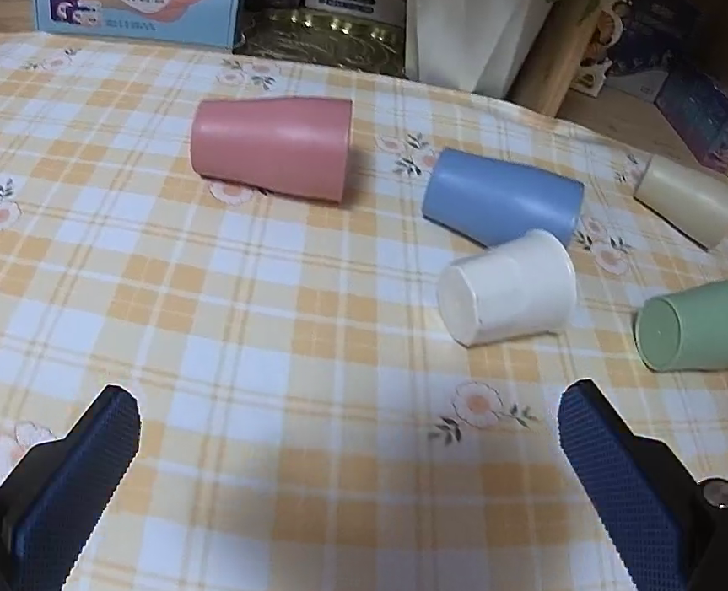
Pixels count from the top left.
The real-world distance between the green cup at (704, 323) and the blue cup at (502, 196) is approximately 17.0 centimetres.
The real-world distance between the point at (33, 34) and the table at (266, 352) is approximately 47.7 centimetres.
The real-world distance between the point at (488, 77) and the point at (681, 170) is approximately 22.8 centimetres.
